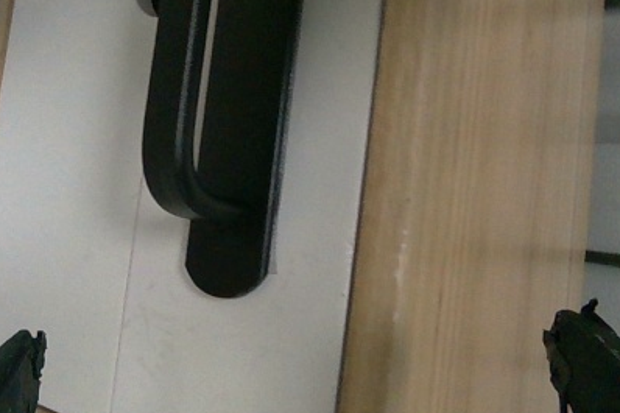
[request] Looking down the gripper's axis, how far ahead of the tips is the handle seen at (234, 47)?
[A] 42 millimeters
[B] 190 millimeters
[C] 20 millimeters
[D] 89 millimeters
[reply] D
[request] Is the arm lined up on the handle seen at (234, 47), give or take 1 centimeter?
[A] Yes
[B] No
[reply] B
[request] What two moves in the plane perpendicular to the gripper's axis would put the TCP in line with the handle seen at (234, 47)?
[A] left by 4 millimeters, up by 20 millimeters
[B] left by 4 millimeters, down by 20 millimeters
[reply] A
